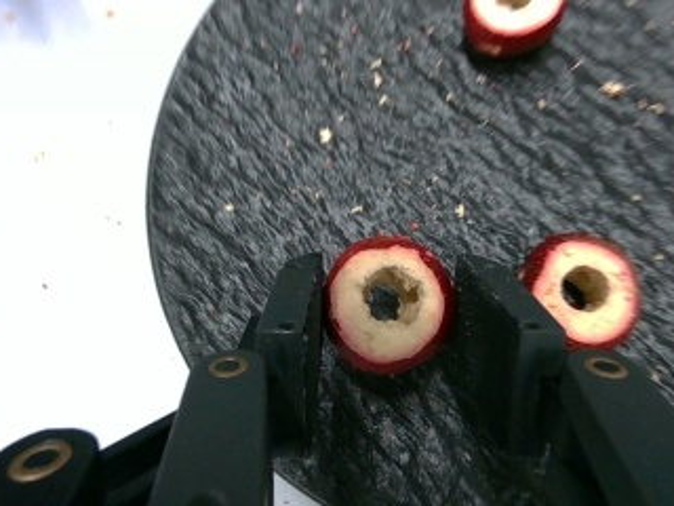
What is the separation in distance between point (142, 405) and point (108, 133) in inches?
4.10

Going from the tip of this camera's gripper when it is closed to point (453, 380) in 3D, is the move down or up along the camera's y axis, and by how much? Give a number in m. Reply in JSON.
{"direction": "down", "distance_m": 0.029}

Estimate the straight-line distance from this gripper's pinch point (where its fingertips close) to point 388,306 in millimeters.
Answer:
13

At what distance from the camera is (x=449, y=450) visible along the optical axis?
0.12 metres

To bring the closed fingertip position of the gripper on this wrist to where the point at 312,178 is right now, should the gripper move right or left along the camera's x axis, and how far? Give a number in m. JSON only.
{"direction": "left", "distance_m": 0.020}

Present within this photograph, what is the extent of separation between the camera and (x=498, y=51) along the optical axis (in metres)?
0.14

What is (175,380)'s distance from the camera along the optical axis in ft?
0.51

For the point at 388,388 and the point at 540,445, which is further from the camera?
the point at 388,388

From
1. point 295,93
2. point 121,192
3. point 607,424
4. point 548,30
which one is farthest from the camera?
point 121,192

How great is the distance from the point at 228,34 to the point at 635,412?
15.3 cm

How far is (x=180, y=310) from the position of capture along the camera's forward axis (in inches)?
5.40

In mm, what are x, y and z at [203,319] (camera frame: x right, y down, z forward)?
(-40, 20, 137)

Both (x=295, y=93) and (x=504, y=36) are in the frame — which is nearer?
(x=504, y=36)

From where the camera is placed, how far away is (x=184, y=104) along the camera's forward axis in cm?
15.0

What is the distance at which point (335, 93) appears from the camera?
0.501ft

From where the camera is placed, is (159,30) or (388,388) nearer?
(388,388)

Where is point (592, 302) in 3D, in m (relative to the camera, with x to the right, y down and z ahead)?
(0.065, 0.013, 0.114)

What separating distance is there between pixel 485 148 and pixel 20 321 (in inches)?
6.97

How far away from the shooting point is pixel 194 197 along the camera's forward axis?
146mm

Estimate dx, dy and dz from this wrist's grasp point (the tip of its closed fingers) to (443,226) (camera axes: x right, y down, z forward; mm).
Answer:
(20, -14, 26)

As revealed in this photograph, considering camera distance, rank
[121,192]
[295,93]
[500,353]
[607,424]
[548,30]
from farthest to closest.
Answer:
[121,192] > [295,93] > [548,30] > [500,353] > [607,424]

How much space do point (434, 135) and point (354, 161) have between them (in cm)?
2.7

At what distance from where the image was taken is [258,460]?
0.05 m

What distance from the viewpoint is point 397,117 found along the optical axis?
14.8 cm

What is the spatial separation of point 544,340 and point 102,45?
0.664 ft

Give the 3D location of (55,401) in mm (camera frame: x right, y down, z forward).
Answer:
(-99, 53, 164)
